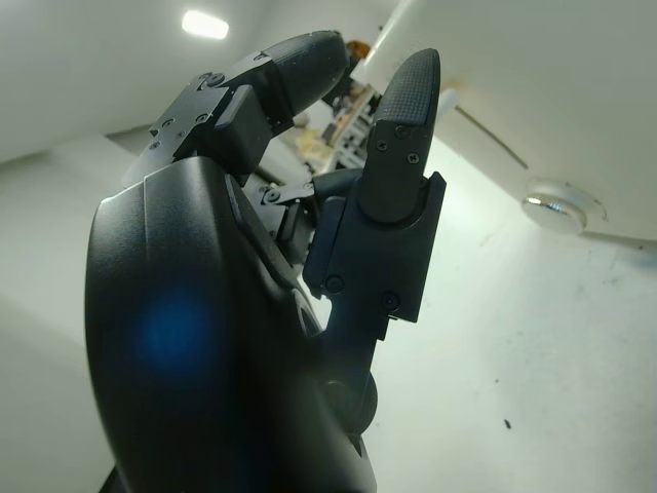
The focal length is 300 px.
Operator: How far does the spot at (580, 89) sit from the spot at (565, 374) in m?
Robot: 0.132
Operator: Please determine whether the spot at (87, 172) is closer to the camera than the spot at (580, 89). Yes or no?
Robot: No.
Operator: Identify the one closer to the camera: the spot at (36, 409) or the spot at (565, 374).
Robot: spot at (565, 374)
